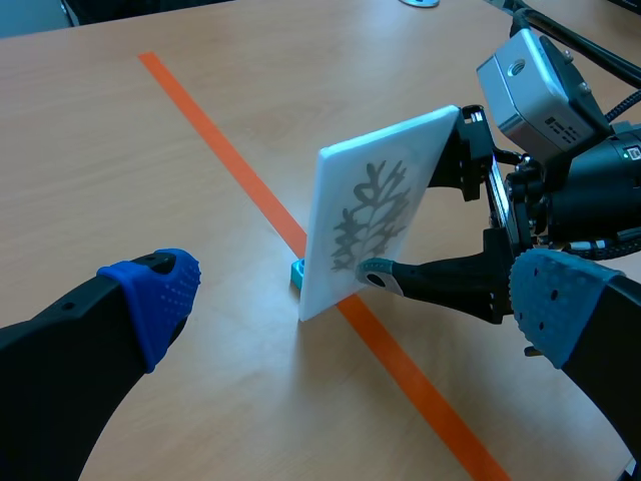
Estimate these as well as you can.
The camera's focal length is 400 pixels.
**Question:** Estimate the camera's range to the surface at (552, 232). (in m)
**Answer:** 0.207

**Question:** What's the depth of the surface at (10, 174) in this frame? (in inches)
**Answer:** 12.6

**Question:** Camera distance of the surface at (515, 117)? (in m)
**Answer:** 0.165

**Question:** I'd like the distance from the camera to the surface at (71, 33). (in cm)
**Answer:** 43.8

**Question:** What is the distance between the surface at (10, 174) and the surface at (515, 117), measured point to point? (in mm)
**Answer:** 373

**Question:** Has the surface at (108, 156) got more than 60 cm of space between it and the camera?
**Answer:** no

